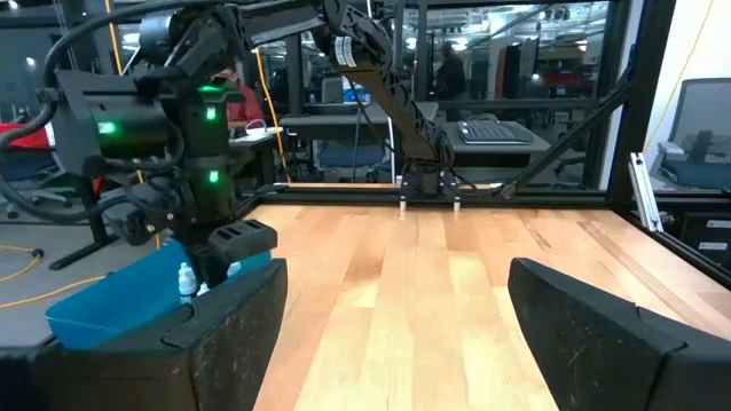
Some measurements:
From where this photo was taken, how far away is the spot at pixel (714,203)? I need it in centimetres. Its depth is about 66.6cm.
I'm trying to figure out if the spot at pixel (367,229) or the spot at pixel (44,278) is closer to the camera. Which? Pretty sure it's the spot at pixel (367,229).
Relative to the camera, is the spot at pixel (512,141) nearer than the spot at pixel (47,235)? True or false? true
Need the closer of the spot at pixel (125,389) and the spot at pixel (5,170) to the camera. The spot at pixel (125,389), it seems.
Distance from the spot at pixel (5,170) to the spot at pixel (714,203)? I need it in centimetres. Roughly 435.4cm in a straight line.
